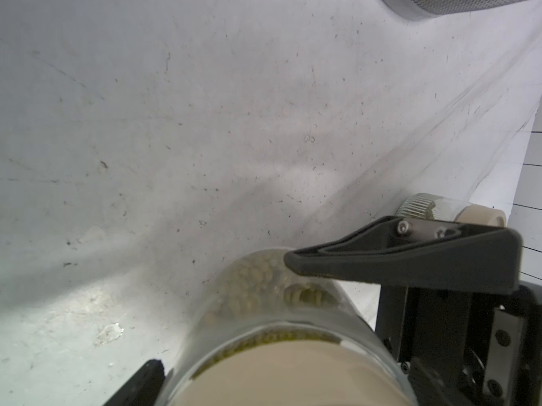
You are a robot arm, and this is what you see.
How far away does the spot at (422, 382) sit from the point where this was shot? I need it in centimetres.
Approx. 8 centimetres
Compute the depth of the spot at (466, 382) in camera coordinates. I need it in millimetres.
Approx. 120 millimetres
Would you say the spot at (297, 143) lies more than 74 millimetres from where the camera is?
Yep
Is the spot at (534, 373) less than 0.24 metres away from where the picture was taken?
Yep
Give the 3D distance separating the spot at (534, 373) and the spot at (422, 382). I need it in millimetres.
Approx. 64 millimetres
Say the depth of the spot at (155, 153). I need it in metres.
Approx. 0.12 metres
